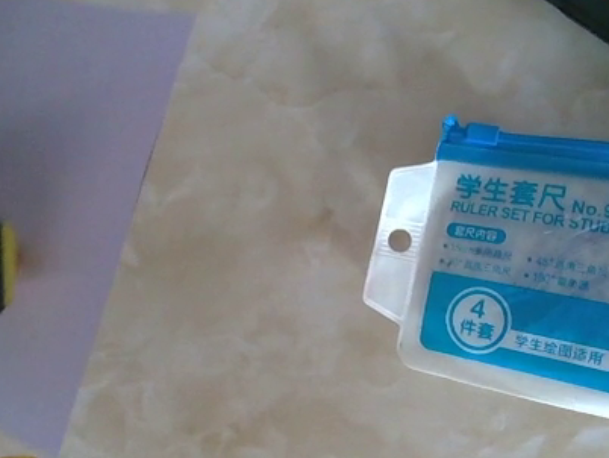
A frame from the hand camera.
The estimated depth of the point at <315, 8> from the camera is 24.0 cm.
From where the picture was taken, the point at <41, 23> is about 29.7 cm away.
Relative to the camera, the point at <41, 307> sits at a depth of 26.5 cm.
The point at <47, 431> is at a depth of 25.1 cm.
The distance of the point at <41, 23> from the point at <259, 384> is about 20.5 cm.
